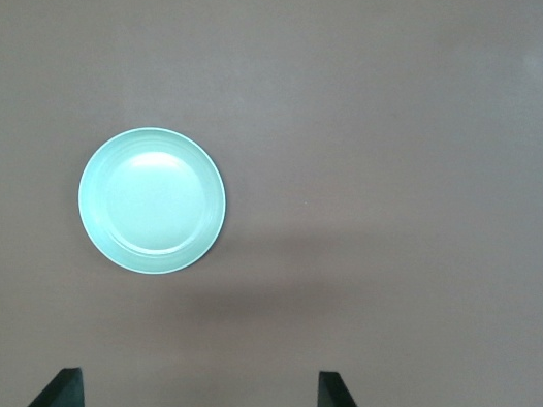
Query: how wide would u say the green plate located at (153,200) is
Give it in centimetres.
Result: 20
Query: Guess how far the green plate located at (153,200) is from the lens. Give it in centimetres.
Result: 56
